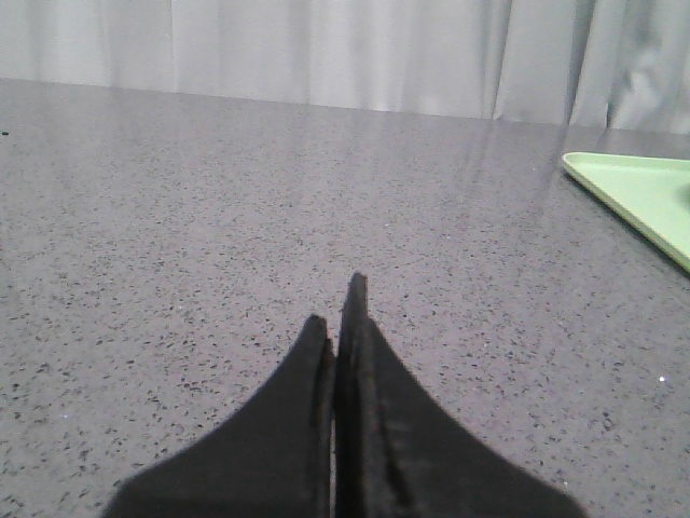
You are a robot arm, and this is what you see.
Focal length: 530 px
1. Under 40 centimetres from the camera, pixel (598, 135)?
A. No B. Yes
A.
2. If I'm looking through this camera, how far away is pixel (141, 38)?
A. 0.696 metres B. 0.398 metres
A.
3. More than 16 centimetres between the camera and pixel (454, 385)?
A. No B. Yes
B.
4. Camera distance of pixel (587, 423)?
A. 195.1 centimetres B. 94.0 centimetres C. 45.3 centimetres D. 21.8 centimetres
D.
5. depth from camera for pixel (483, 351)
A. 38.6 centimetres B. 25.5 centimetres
B.
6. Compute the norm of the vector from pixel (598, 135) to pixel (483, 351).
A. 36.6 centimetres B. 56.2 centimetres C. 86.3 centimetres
B.
